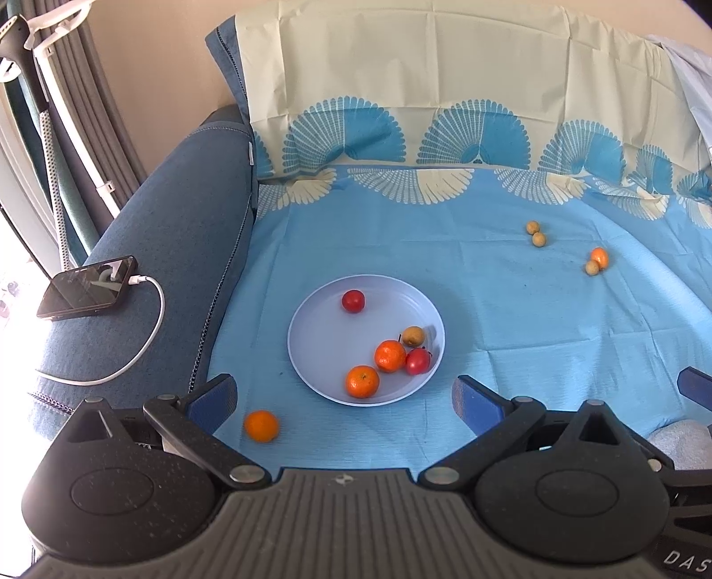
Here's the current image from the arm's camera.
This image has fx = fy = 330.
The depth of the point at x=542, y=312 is 0.426 m.
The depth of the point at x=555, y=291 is 0.447 m.
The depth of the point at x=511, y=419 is 0.081 m.
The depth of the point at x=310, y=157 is 0.643 m.
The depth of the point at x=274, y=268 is 0.518 m.
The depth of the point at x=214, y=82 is 0.696 m.
